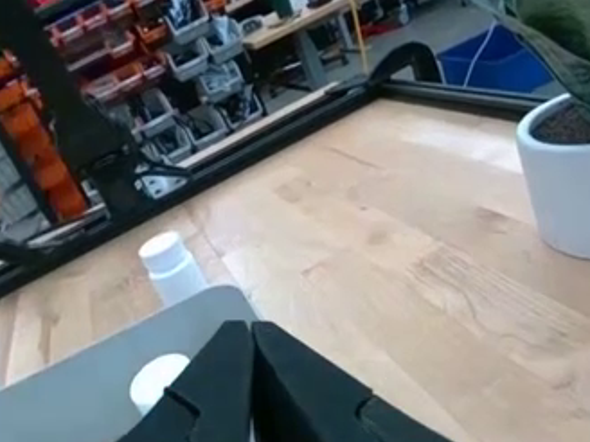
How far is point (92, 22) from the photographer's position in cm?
230.5

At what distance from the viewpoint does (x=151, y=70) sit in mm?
2442

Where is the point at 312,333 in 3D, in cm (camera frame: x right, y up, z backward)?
(1.0, -7.8, -40.9)

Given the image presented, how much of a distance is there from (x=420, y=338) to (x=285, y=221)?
0.807 feet

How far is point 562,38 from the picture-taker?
330 millimetres

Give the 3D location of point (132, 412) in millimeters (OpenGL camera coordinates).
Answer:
(-99, -117, -338)

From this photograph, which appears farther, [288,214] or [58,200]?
[58,200]

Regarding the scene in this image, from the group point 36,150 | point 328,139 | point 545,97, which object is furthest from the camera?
point 36,150

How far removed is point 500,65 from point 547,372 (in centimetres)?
286.4

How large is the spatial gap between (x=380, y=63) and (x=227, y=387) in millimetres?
782

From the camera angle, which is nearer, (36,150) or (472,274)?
(472,274)

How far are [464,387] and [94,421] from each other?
212mm

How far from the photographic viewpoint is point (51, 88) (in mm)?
617

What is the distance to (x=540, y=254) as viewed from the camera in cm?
40.0

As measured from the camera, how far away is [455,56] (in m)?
3.26

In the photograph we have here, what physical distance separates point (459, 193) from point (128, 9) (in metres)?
2.17

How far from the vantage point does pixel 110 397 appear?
33.3 centimetres

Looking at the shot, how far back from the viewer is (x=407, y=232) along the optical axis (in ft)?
1.59

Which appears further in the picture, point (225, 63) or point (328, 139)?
point (225, 63)

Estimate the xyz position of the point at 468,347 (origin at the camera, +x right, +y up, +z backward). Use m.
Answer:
(0.096, -0.072, -0.347)

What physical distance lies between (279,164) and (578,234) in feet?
1.38

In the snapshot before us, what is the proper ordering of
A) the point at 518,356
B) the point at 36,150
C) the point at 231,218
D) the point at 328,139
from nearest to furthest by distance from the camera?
the point at 518,356 → the point at 231,218 → the point at 328,139 → the point at 36,150

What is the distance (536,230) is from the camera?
0.42 m
